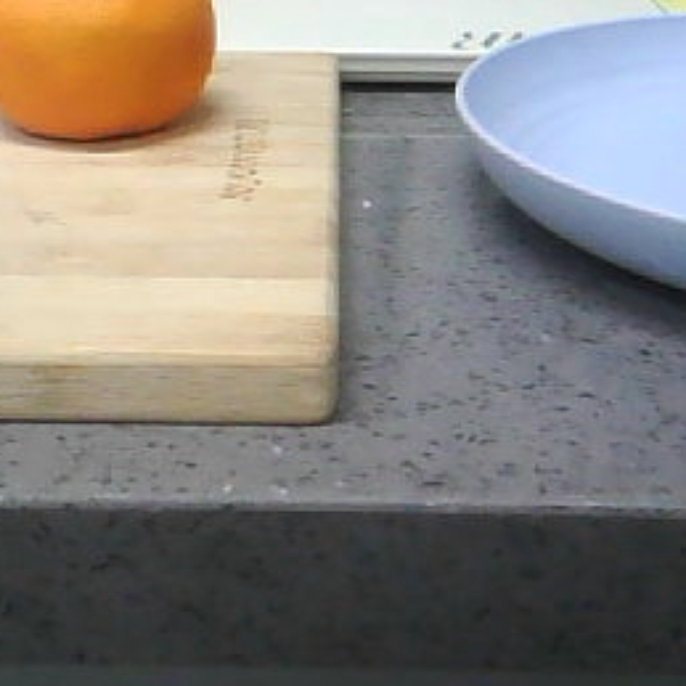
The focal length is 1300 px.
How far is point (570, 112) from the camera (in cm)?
43.0
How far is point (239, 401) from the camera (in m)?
0.265
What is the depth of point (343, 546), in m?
0.247
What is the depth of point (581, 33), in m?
0.448
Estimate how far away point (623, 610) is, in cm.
25.2
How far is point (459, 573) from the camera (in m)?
0.249
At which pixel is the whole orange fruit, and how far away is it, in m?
(75, 33), 0.356 m
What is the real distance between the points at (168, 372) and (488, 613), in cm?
7.9
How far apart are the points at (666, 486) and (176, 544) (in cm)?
9.3
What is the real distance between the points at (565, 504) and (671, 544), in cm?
2.2
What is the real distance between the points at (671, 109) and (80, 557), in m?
0.281
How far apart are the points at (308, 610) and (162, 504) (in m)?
0.036
